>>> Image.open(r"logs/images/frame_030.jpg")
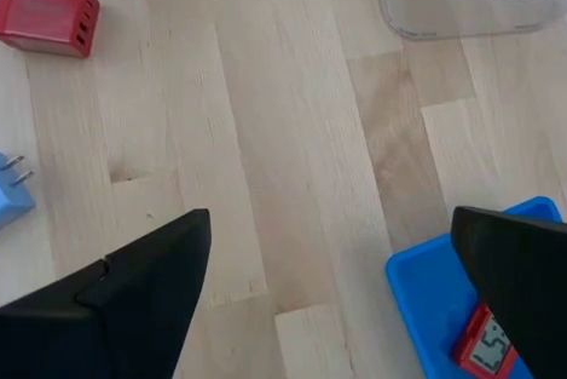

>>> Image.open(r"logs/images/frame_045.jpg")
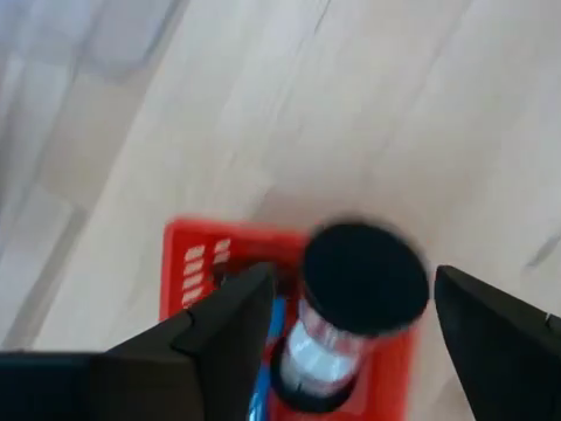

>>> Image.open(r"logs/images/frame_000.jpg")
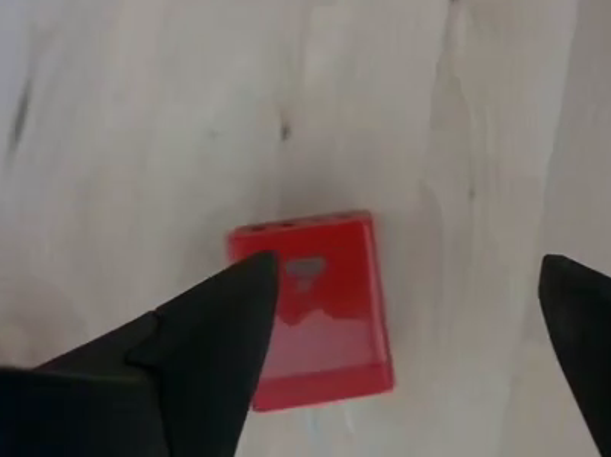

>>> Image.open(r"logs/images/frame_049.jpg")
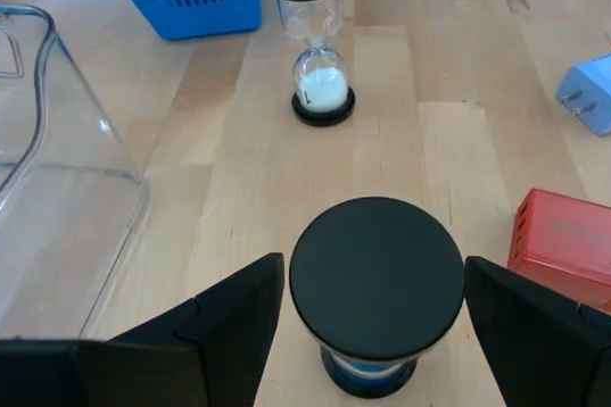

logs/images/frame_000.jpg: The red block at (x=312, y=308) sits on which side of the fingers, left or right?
left

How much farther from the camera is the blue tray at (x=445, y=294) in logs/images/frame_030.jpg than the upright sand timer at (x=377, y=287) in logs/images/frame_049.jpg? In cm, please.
18.0 cm

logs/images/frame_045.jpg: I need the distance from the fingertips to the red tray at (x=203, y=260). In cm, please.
9.9 cm

